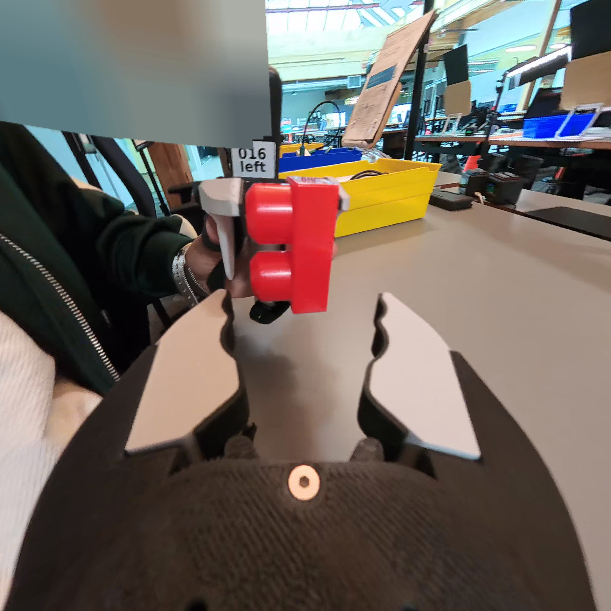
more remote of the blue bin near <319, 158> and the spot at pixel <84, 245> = the blue bin near <319, 158>
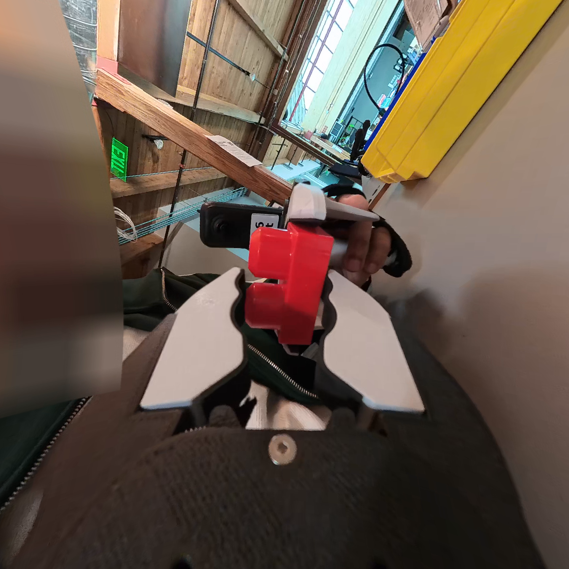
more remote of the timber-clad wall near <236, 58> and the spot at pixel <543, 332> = the timber-clad wall near <236, 58>
